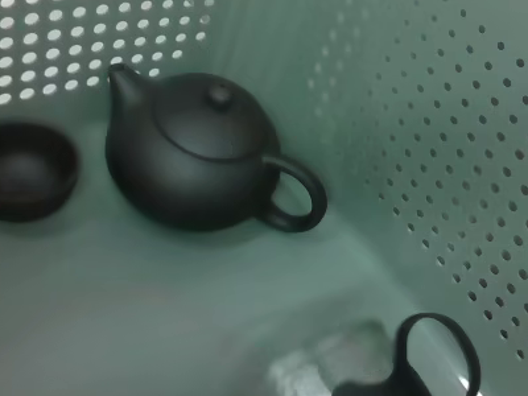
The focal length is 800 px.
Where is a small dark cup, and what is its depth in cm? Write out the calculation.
Pixel: (21, 172)
Opposite edges: (19, 122), (19, 222)
Size in the image = 222 - 122 = 100 px
Physical size ≈ 4.6 cm
Depth = focal length * physical size / size in the image = 800 * 4.6 / 100 = 36.8 cm
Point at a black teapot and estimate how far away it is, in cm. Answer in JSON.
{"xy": [198, 147], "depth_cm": 35.2}
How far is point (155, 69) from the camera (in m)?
0.394
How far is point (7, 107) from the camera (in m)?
0.358
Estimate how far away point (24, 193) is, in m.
0.337
